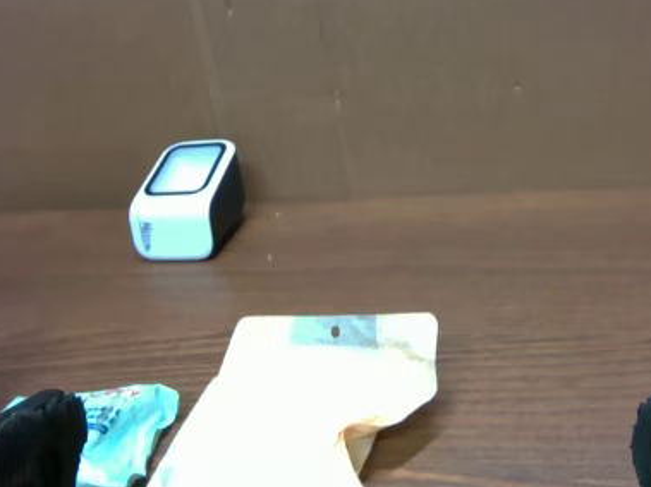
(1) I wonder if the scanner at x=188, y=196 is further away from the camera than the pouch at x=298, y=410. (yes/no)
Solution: yes
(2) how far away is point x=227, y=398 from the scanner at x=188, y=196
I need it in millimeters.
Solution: 268 millimeters
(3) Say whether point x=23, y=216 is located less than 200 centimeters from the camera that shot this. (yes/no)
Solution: yes
